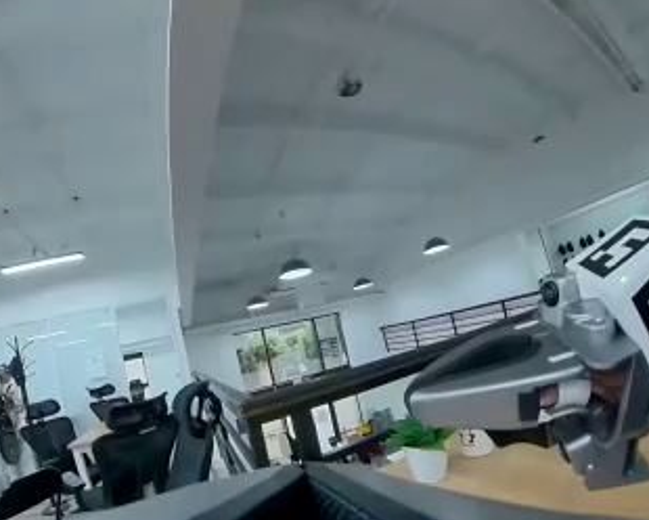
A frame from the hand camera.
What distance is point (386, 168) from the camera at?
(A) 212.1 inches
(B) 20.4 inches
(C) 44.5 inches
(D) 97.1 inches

A

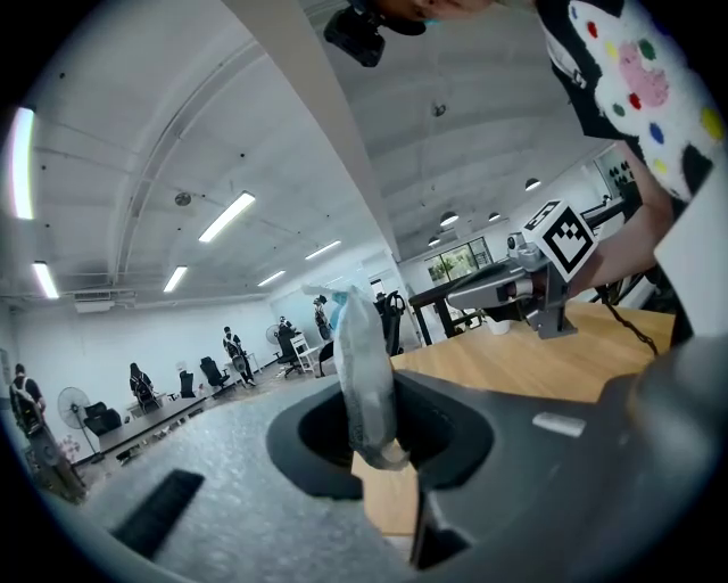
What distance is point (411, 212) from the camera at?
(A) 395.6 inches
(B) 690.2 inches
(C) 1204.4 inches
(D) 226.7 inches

D

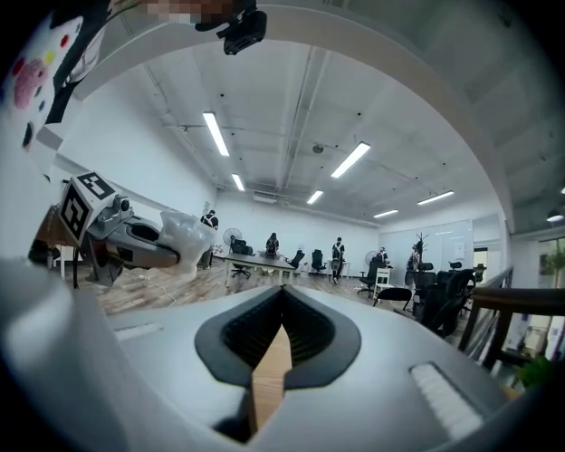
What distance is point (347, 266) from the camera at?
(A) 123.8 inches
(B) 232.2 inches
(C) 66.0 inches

B

